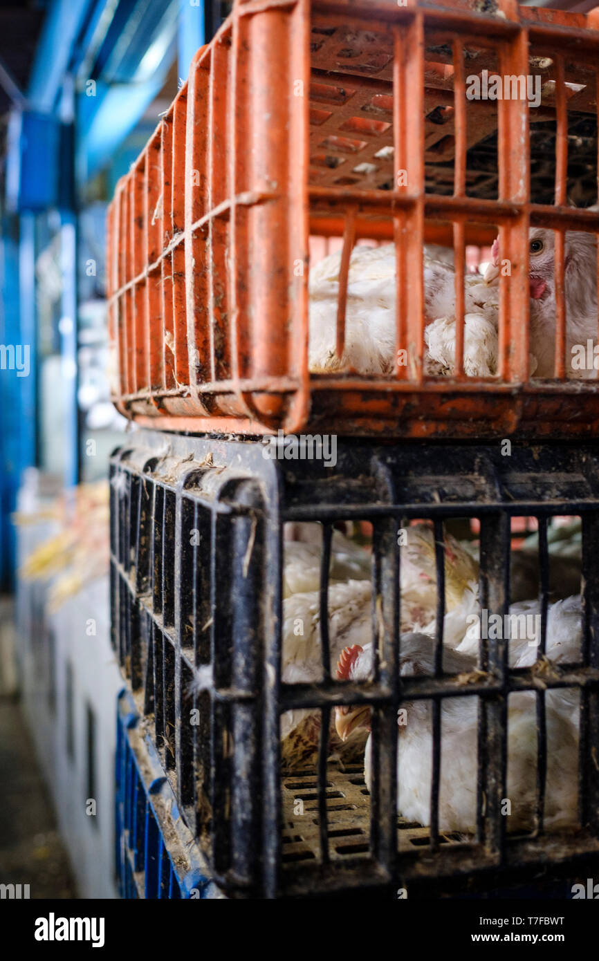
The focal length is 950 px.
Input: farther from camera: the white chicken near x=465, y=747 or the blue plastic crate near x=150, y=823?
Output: the blue plastic crate
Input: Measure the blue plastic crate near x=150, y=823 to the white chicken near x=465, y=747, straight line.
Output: 33.0 cm
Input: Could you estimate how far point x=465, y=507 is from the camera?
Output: 67.7 cm
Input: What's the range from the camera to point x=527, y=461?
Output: 71.5 cm
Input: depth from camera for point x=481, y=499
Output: 68.4 cm
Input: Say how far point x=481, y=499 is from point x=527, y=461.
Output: 5.8 cm
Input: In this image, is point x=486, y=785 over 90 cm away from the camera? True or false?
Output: false
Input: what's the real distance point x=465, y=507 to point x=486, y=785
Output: 20.6 cm
